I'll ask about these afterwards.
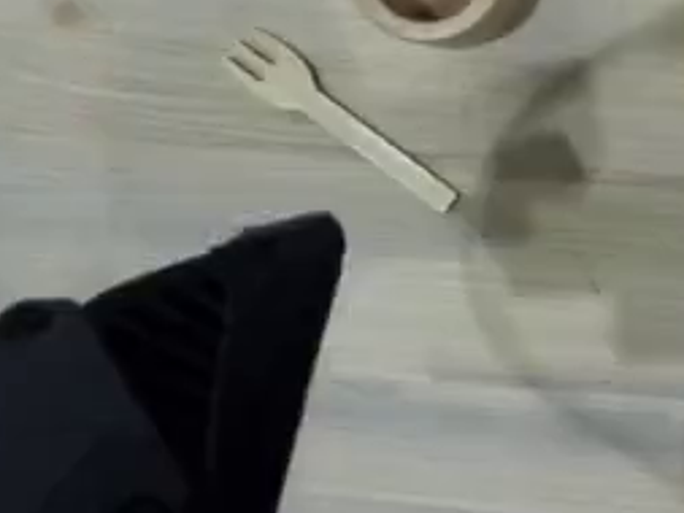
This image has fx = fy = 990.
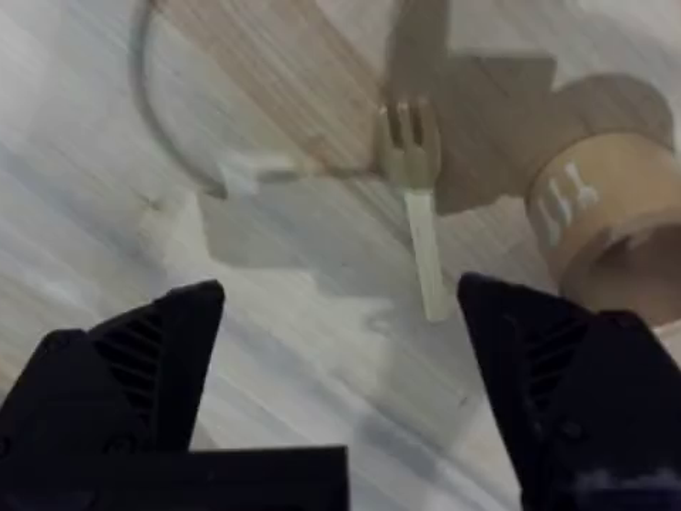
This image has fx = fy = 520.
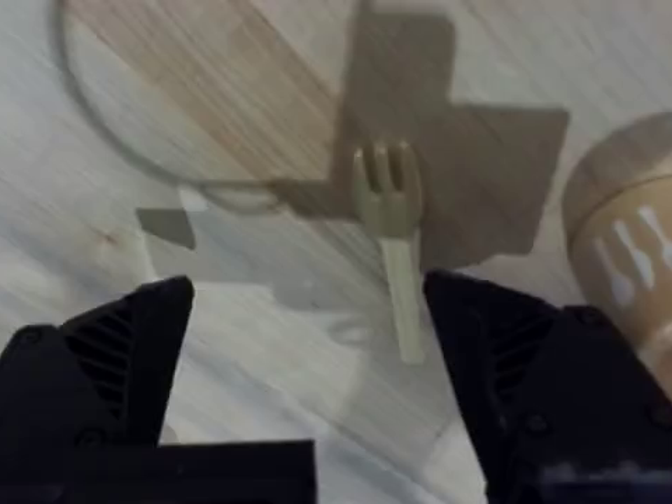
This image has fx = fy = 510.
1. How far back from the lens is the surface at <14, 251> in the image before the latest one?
About 10.7 inches.
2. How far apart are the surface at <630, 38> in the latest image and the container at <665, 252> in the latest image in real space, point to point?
About 2.5 inches.
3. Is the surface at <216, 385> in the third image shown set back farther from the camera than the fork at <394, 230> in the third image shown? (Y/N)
Y.
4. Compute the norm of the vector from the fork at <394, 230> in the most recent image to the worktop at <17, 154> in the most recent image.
About 5.9 inches.
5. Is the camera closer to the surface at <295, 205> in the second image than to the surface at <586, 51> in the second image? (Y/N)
N.
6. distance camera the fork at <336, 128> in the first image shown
About 16.6 inches.
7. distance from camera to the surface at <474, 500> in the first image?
About 17.1 inches.
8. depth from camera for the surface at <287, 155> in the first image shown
About 17.0 inches.
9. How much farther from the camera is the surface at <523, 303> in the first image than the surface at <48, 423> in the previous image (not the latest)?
11.9 inches.
